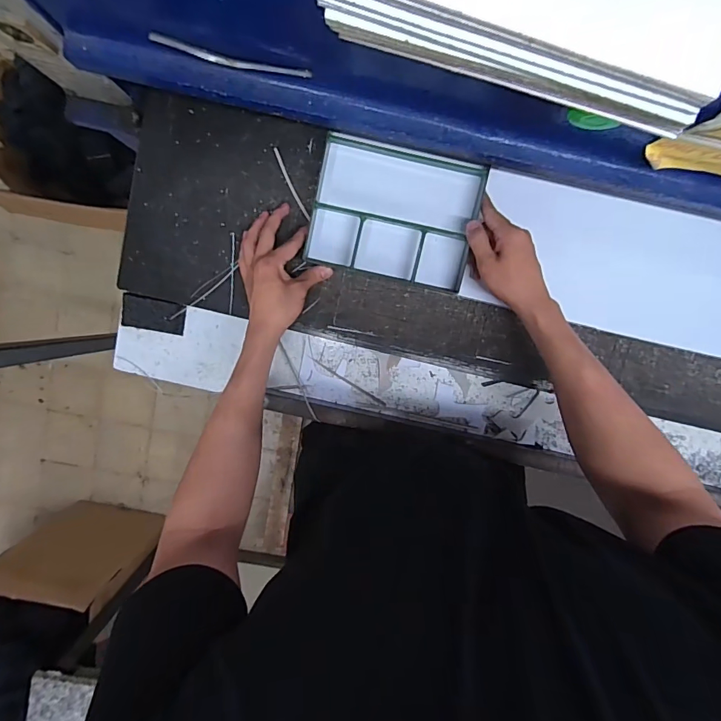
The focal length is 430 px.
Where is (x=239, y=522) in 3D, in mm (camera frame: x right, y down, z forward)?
(-128, 170, 455)

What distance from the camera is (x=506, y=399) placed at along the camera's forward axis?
0.624m

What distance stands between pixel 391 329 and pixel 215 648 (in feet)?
1.377

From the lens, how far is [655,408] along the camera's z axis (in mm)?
597

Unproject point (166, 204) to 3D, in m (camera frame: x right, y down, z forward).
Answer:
(-0.260, -0.209, 0.578)

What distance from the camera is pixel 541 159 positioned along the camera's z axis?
1.444 feet

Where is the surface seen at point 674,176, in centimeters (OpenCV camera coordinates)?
(31.3, -18.3, 43.1)

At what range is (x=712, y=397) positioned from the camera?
600 millimetres

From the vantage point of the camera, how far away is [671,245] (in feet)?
3.953

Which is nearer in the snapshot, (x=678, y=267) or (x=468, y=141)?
(x=468, y=141)

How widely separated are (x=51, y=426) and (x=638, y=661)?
6.297 ft

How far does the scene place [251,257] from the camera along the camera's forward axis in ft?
1.815

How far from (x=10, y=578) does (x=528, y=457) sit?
1489 mm

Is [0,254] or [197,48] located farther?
[0,254]

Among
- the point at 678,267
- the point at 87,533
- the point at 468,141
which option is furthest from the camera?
the point at 87,533

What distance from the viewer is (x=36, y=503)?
1.686 m

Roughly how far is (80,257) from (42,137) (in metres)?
0.442

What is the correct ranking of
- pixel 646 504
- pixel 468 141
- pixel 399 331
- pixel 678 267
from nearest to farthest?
pixel 646 504 < pixel 468 141 < pixel 399 331 < pixel 678 267

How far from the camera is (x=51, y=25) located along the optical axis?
0.417 m

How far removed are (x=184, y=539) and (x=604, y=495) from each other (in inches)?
16.34

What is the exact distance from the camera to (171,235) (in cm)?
58.3

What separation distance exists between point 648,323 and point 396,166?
1.160 m

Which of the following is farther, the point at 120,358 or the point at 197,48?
the point at 120,358
